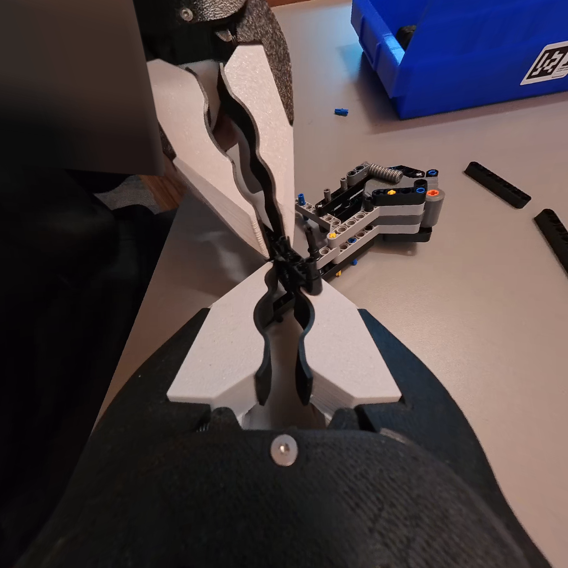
the spot at <17, 273> depth estimate: 17.5 centimetres
depth to the spot at <106, 490>: 4.4 centimetres
camera range to the spot at <46, 233>: 19.9 centimetres
distance from camera to the spot at <544, 289>: 15.7 centimetres
camera depth of the spot at <393, 411>: 6.0 centimetres
the spot at <106, 252> vs the spot at <279, 398> closest: The spot at <279, 398>
